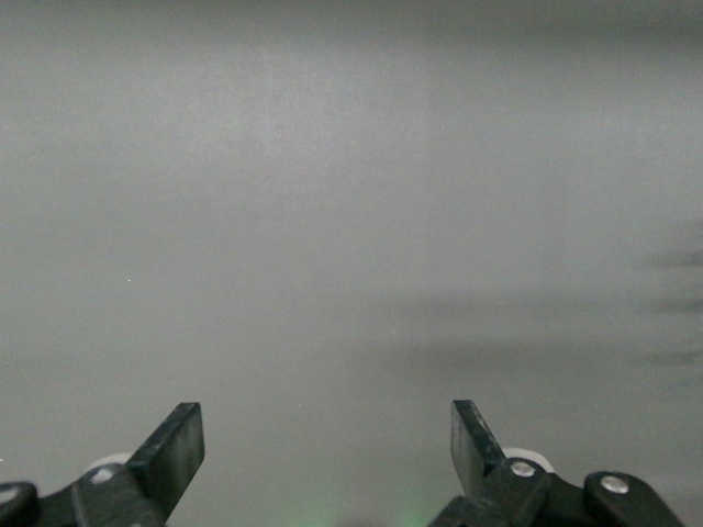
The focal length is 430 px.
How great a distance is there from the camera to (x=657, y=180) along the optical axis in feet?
1.89

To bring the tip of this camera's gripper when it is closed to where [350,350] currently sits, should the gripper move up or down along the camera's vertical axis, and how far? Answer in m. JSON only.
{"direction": "down", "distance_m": 0.060}

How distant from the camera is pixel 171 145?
58.4cm

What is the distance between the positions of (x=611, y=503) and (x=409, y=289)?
0.52 metres

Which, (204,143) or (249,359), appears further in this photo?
(249,359)

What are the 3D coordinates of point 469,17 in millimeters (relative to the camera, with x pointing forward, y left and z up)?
(544, -148, 324)

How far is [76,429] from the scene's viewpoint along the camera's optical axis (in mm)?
669

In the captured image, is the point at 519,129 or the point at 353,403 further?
the point at 353,403

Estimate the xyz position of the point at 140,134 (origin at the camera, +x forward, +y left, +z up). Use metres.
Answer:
(0.582, 0.296, 0.184)

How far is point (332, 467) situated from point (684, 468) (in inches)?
21.51

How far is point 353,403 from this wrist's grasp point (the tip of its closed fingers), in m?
0.51

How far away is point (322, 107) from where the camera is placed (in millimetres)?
569

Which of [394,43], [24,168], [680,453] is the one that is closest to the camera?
[394,43]

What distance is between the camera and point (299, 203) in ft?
1.95

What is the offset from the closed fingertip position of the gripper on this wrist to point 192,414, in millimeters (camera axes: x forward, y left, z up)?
(-22, 44, 13)

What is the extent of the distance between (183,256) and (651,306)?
2.229 ft

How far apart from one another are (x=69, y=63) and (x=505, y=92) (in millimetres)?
584

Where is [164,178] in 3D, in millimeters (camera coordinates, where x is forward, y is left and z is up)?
(593, 267, 126)

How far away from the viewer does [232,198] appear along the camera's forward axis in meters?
0.60

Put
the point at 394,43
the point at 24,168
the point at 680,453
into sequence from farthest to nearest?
the point at 680,453, the point at 24,168, the point at 394,43

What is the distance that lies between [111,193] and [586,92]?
26.10 inches

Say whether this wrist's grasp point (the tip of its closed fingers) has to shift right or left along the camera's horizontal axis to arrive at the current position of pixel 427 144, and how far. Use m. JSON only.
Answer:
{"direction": "right", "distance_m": 0.109}

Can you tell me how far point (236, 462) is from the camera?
26.51 inches

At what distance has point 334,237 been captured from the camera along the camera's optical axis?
602mm

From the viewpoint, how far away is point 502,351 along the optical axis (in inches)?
24.70

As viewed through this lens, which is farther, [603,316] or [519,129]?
[603,316]

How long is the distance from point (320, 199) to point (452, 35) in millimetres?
273
